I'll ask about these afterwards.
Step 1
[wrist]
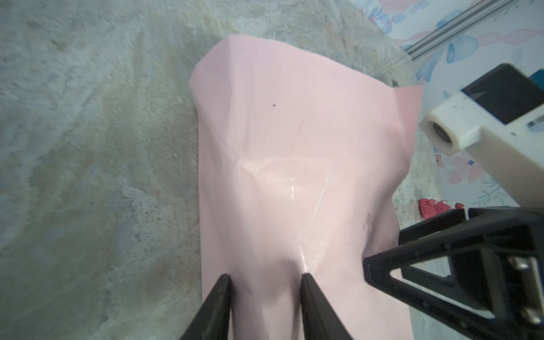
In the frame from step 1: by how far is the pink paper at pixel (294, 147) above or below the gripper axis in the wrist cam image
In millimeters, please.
56mm up
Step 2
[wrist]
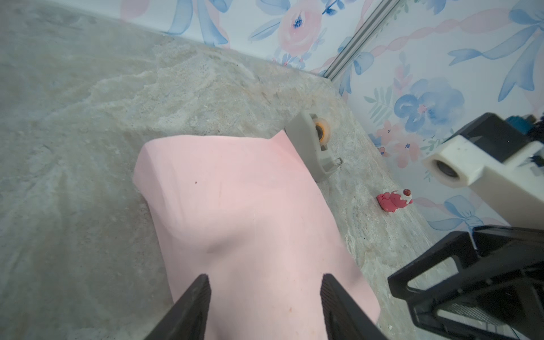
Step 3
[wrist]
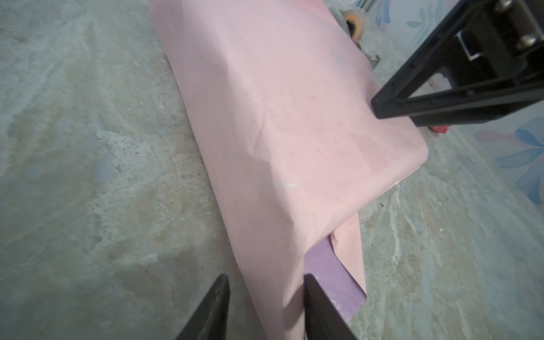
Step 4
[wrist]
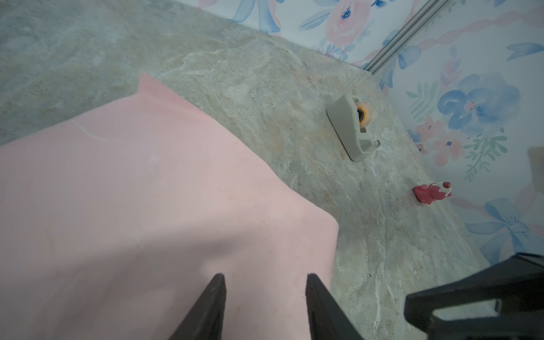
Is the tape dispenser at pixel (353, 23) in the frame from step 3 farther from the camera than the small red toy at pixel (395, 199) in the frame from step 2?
No
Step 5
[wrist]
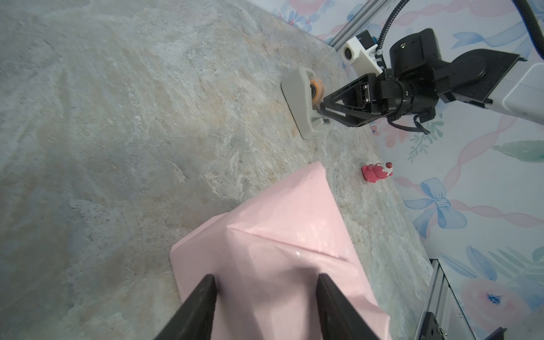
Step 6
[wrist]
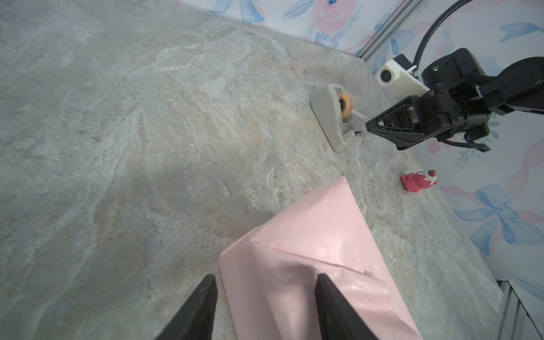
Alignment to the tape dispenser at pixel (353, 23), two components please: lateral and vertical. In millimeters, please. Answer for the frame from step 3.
136mm right and 150mm up
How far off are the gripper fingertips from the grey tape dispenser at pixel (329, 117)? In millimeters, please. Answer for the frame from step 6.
332mm
